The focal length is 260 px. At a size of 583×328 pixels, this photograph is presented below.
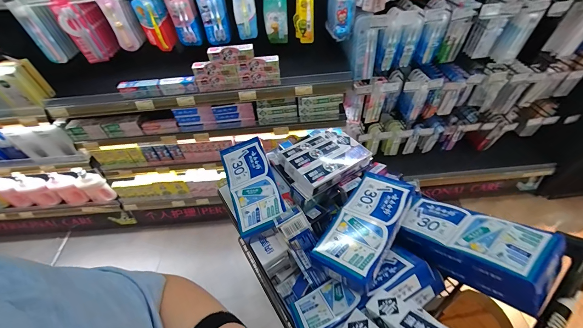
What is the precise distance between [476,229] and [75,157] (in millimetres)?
1600

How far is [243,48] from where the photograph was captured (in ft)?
3.09

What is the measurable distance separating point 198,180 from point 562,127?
6.903 feet

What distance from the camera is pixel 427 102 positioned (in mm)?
1303

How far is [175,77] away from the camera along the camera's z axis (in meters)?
1.03

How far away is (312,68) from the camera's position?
4.000 ft

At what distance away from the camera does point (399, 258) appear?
0.47 m

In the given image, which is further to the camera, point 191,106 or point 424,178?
point 424,178

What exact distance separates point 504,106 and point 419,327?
1.49 meters

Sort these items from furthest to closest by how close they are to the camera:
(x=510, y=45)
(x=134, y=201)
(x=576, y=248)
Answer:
(x=134, y=201)
(x=510, y=45)
(x=576, y=248)

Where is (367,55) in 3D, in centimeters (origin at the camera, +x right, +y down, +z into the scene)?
(30.7, -43.9, 106.0)

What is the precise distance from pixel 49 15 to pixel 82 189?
3.013ft

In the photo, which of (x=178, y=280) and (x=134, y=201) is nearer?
(x=178, y=280)

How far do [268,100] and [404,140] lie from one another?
0.93 metres

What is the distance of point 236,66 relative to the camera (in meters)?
0.99

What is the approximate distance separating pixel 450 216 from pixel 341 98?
0.72 m

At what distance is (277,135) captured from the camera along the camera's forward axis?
4.007ft

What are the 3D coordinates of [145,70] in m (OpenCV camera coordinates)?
(-0.657, -0.418, 1.174)

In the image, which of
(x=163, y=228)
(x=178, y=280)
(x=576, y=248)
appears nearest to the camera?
(x=178, y=280)

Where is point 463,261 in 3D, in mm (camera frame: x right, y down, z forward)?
(277, 156, 424)

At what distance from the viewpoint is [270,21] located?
3.382 ft

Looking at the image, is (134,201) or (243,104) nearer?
(243,104)

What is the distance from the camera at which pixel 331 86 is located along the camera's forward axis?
1.09 metres
